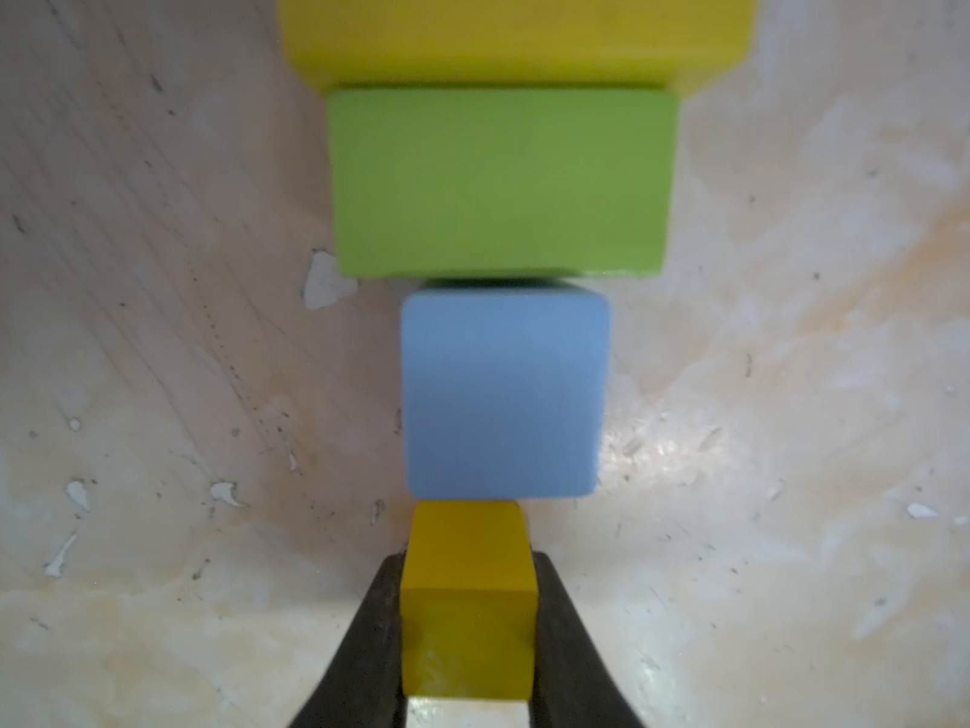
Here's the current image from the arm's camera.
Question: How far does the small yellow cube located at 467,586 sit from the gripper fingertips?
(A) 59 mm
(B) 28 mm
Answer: B

